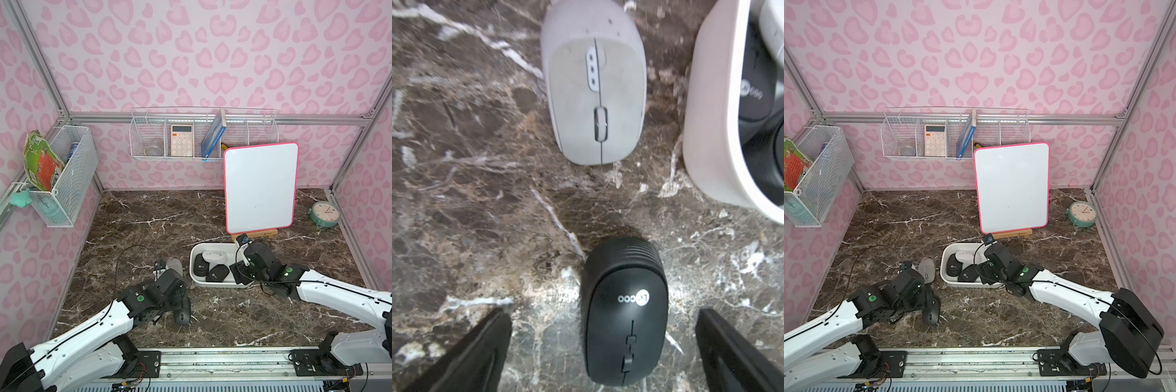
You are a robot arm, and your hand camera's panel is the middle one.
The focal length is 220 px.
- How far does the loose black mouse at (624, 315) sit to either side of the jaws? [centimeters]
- right: 1.3 centimeters
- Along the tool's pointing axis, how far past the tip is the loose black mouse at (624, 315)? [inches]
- 1.1 inches
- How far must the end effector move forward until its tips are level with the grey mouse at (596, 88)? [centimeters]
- 7.5 centimeters
